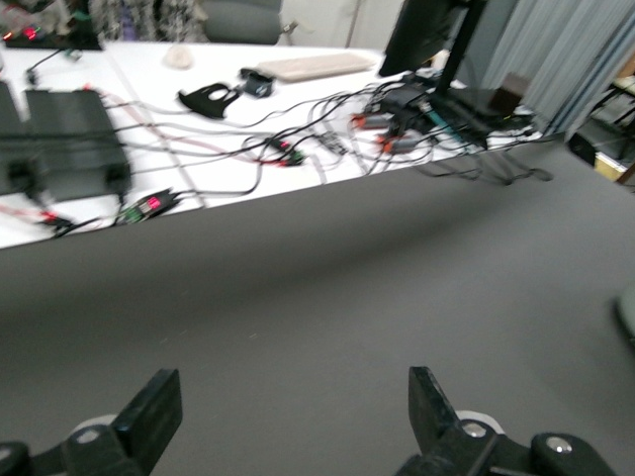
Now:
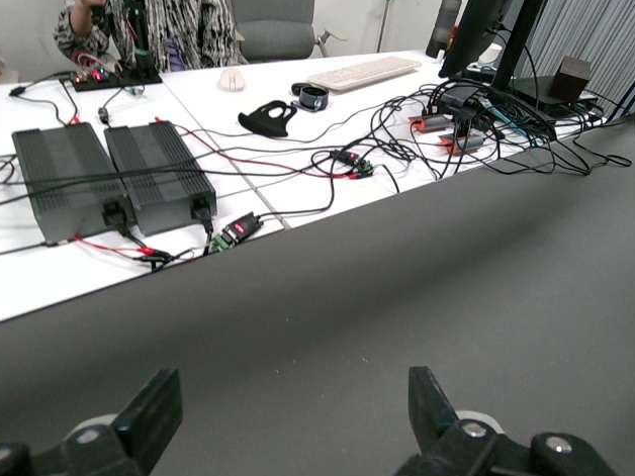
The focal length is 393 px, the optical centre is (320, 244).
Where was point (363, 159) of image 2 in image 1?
[295, 148]
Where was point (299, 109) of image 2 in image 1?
[243, 94]
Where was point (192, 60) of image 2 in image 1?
[146, 32]
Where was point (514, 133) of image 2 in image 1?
[448, 140]
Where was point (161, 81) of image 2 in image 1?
[101, 49]
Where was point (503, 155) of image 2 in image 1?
[434, 158]
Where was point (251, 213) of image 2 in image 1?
[168, 189]
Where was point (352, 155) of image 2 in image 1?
[285, 143]
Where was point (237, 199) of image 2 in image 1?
[159, 175]
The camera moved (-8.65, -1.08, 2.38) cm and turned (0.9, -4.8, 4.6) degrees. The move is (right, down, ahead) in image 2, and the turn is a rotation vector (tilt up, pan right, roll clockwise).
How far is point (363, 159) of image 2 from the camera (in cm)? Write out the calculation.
Match in image 1: (295, 148)
Lens distortion: small
With the camera's turn undone = (295, 148) rotated by (-0.9, 4.8, -4.6) degrees = (321, 156)
Parallax in x = 321 - 363 = -42 px
Pixels from centre = 321 - 320 = 1 px
Depth = (focal length × move right - pixels from centre × move ahead) / parallax = (393 × (-8.65) - 1 × 2.38) / (-42) = (-3399.45 - 2.38) / (-42) = -3401.83 / (-42) = 81.0 cm
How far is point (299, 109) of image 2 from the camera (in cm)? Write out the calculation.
Match in image 1: (243, 94)
Lens distortion: small
With the camera's turn undone = (243, 94) rotated by (-0.9, 4.8, -4.6) degrees = (266, 108)
Parallax in x = 266 - 299 = -33 px
Pixels from centre = 266 - 320 = -54 px
Depth = (focal length × move right - pixels from centre × move ahead) / parallax = (393 × (-8.65) - (-54) × 2.38) / (-33) = (-3399.45 - (-128.52)) / (-33) = -3270.93 / (-33) = 99.1 cm
